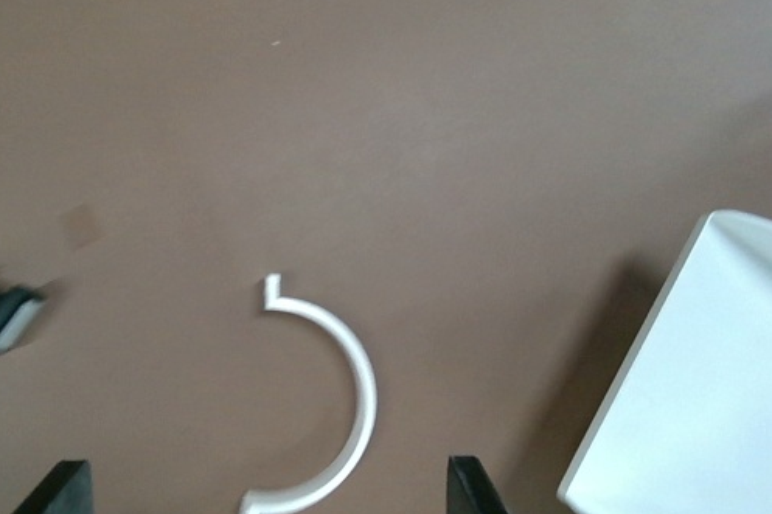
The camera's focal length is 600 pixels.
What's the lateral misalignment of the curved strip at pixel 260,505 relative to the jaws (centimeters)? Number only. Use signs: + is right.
-2.8
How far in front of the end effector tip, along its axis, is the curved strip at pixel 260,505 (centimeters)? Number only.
27.1
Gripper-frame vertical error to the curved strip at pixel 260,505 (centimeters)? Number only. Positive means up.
-15.7
